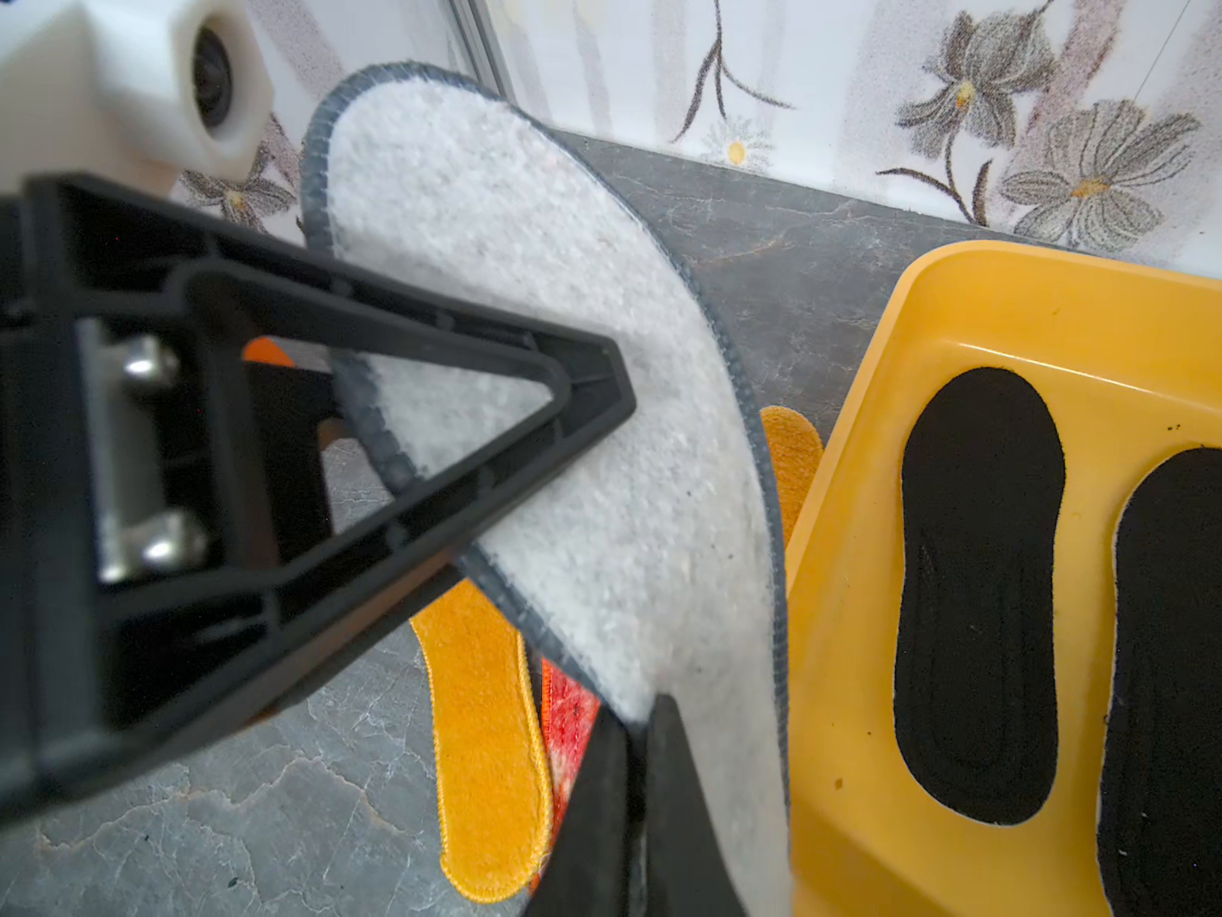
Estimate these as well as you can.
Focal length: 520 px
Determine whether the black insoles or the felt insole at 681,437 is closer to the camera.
the felt insole
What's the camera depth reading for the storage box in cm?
roughly 30.6 centimetres
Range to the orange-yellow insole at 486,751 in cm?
roughly 27.4 centimetres
